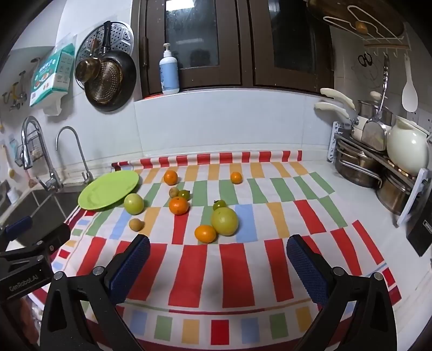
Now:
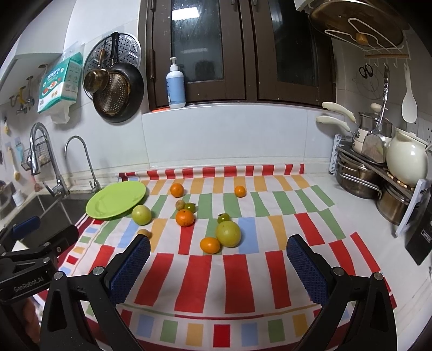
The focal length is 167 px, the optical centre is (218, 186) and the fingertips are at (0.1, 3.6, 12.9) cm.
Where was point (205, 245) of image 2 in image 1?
[200, 233]
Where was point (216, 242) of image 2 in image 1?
[212, 231]
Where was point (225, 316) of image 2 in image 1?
[223, 310]
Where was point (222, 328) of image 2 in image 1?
[220, 324]
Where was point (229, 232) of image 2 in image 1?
[225, 219]
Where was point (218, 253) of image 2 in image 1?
[214, 242]
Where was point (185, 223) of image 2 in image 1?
[179, 211]
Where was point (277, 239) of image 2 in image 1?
[276, 227]
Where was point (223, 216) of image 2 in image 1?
[219, 203]
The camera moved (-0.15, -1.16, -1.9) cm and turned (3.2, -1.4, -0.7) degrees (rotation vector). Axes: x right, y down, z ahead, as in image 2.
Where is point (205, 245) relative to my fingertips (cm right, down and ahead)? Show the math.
Match in image 1: (200, 233)
Lens distortion: small
Corrected for the turn = (200, 233) rotated by (-3.2, 1.4, 0.7) degrees = (203, 243)
Disparity in x = 203 - 205 = -2 px, too small to triangulate
Estimated depth: about 29.0 cm
Right of the camera: about -2.4 cm
Down from the camera: about 10.8 cm
From the fingertips = (right, down, depth) - fingertips = (-2.4, 10.8, 29.0) - (0.1, 3.6, 12.9) = (-2.5, 7.2, 16.1) cm
Between the fingers? no
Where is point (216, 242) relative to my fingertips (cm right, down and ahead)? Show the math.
Match in image 1: (212, 231)
Lens distortion: small
Corrected for the turn = (212, 231) rotated by (-3.2, 1.4, 0.7) degrees = (215, 241)
Disparity in x = 215 - 216 = -1 px, too small to triangulate
Estimated depth: about 29.1 cm
Right of the camera: about -0.3 cm
Down from the camera: about 10.3 cm
From the fingertips = (right, down, depth) - fingertips = (-0.3, 10.3, 29.1) - (0.1, 3.6, 12.9) = (-0.4, 6.7, 16.2) cm
Between the fingers? no
